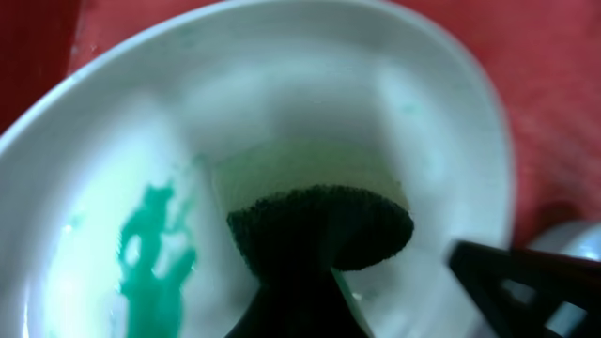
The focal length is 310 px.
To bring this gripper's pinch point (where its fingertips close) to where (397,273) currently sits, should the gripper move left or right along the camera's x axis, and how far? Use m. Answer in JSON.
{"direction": "right", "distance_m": 0.047}

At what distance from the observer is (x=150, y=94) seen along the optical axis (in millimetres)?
83

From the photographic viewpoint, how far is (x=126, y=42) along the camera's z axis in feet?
0.240

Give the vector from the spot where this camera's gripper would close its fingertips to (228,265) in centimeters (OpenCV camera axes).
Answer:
(-2.4, -0.1, 1.0)

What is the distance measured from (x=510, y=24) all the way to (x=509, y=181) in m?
0.081

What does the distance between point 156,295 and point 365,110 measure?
9.6 centimetres

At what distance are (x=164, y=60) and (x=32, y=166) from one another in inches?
1.64

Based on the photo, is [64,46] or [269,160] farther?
[269,160]

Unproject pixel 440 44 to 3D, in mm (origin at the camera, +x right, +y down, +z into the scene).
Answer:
(53, -48, 115)

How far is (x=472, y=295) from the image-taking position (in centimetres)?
13.9

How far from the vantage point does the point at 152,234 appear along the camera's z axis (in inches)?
3.72

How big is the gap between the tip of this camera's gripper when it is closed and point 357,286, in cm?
5.5

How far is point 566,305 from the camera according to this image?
0.110m

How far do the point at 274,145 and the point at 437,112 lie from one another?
71 millimetres

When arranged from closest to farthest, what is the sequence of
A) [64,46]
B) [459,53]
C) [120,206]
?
[64,46] < [120,206] < [459,53]

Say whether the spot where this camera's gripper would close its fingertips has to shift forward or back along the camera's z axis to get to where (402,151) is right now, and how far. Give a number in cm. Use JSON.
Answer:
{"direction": "forward", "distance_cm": 3.1}

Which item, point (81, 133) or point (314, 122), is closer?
point (81, 133)

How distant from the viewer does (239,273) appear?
0.350 feet

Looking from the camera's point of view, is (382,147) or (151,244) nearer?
(151,244)

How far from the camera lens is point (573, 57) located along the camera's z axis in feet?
0.515

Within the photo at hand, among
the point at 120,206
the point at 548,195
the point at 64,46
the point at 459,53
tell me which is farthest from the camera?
the point at 548,195

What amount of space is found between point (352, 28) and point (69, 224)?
10.2 centimetres

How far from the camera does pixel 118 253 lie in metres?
0.092

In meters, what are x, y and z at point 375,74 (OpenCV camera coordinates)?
(0.026, -0.034, 0.107)

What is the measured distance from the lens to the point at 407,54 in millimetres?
110

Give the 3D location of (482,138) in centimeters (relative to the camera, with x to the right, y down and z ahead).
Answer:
(8.7, -1.5, 14.6)

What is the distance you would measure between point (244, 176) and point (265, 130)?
1.7 centimetres
